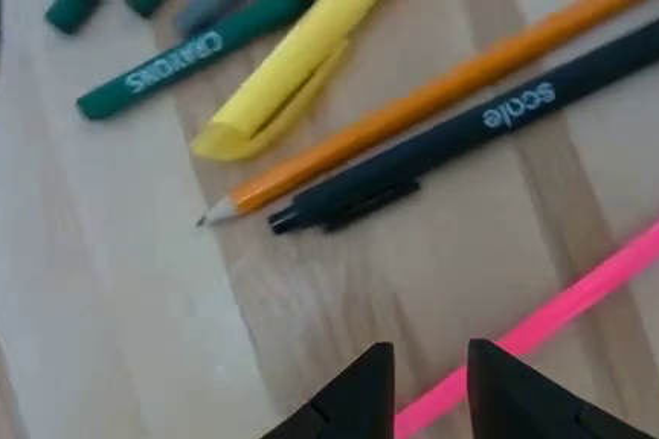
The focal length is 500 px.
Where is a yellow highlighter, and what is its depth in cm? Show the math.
Position in the image: (284, 76)
Opposite edges: (266, 58), (312, 100)
Size in pixels = √((312 - 266)² + (100 - 58)²) = 62 px
True size ≈ 1.7 cm
Depth = focal length × true size / size in pixels = 500 × 1.7 / 62 = 13.7 cm
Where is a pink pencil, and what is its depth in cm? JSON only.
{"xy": [629, 261], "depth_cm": 12.7}
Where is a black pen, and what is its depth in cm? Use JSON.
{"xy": [537, 112], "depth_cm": 12.7}
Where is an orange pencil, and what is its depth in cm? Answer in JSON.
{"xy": [429, 101], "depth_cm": 13.5}
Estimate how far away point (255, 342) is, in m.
0.15
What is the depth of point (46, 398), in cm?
16.2
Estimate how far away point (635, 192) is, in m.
0.13
